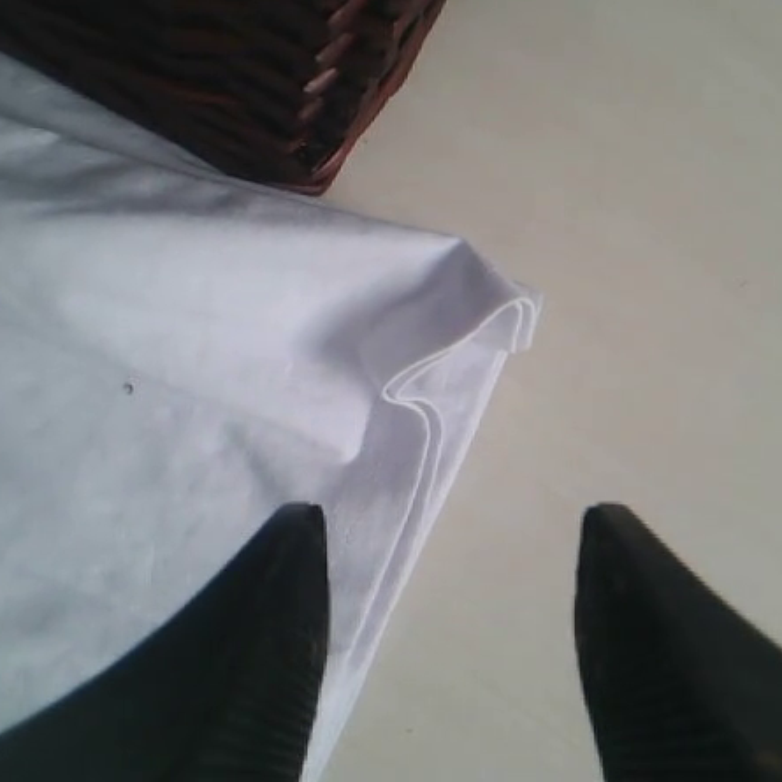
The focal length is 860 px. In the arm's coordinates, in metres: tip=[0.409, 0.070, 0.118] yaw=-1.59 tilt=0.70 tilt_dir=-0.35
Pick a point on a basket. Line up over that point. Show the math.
Basket: pixel (259, 51)
Spot straight below the gripper: (299, 575)
Error right in the image ≈ -0.028 m
Error up in the image ≈ 0.130 m
Image right, in the arm's axes = (cos(yaw), sin(yaw)) = (cos(-1.59), sin(-1.59)) = (-0.019, -1.000)
Image up, in the arm's axes = (-sin(yaw), cos(yaw)) = (1.000, -0.019)
Move = error right × image right + error up × image up = -0.028 × (-0.019, -1.000) + 0.130 × (1.000, -0.019) = (0.131, 0.026) m
New position = tip + move = (0.409, 0.070) + (0.131, 0.026) = (0.540, 0.096) m
Distance to move = √(0.131² + 0.026²) = 0.134 m
Already lined up (within 0.02 m)? 0.134 ≥ 0.02, so no
